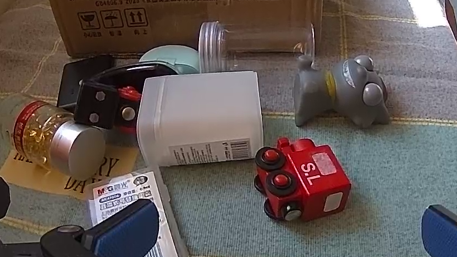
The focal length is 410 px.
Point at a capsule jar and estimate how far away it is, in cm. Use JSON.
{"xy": [53, 137], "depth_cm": 24.3}
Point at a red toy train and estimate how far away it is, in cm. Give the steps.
Position in the image: (306, 179)
Endpoints: (302, 138), (302, 220)
Size in pixels = 220 - 138 = 82 px
Actual size ≈ 5.3 cm
Depth = focal length · actual size / size in pixels = 410 · 5.3 / 82 = 26.5 cm
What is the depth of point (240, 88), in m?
0.280
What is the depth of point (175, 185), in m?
0.270
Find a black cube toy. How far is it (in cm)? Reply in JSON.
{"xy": [101, 105], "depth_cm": 26.0}
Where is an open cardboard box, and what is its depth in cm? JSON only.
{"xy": [195, 17], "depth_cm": 34.0}
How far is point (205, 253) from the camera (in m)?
0.234
